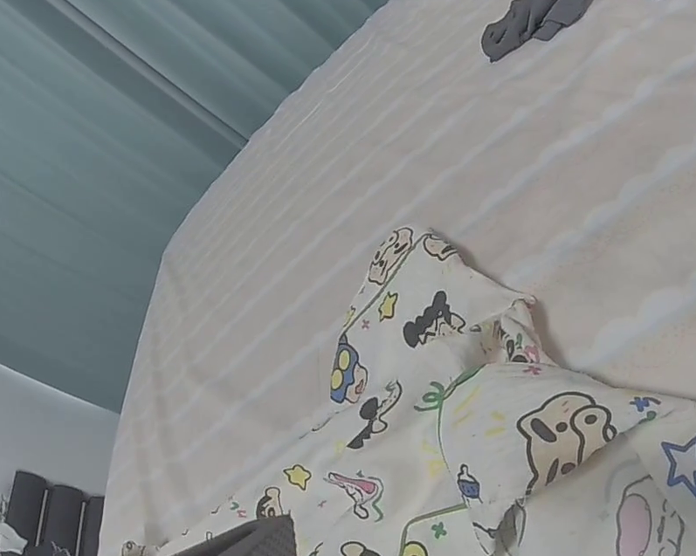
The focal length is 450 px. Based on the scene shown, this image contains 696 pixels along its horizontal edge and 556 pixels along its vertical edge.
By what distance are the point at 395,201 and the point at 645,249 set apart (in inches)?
10.67

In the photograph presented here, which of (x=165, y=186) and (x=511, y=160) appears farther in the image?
(x=165, y=186)

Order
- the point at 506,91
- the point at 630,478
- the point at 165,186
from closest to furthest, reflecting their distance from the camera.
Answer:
the point at 630,478 < the point at 506,91 < the point at 165,186

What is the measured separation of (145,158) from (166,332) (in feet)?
2.892

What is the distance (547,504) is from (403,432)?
98 mm

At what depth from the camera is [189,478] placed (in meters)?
0.521

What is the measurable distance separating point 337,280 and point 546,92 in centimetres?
26.1

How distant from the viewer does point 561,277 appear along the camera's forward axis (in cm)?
24.0

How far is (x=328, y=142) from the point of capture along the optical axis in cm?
71.2

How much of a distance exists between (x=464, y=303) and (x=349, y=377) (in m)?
0.107

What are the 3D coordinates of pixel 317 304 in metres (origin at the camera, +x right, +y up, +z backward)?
(-0.031, -0.026, -0.463)

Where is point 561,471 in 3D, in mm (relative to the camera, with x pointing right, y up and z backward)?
(83, -80, -159)

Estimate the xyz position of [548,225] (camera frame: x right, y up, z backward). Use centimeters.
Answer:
(12.6, 3.5, -26.7)

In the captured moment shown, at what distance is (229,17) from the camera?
127.7cm

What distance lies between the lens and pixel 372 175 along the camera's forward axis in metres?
0.515

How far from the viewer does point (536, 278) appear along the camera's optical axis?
25.4 cm

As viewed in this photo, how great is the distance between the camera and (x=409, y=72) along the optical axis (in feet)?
2.013

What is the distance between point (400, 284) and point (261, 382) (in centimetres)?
22.7

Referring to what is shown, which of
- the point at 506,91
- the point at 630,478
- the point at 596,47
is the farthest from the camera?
the point at 506,91

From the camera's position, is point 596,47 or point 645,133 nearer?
point 645,133

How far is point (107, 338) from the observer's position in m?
2.081

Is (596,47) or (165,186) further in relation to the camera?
(165,186)

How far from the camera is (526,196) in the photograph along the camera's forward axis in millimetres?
297
